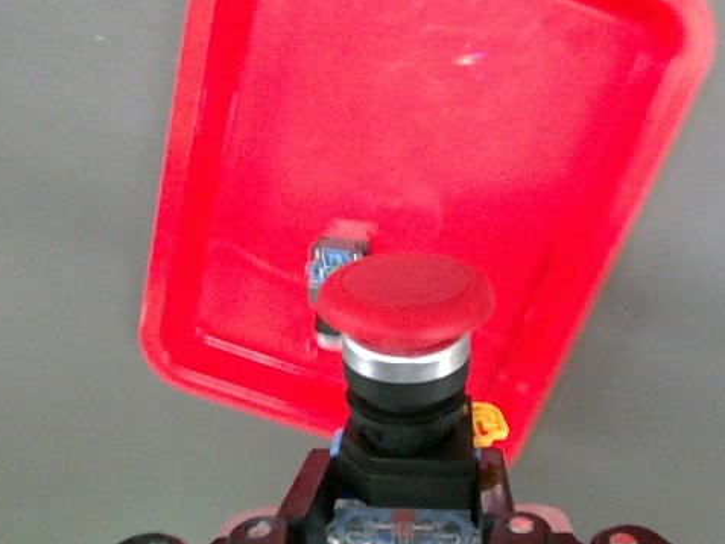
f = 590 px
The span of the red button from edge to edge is 0.040 m.
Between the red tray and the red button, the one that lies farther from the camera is the red tray.
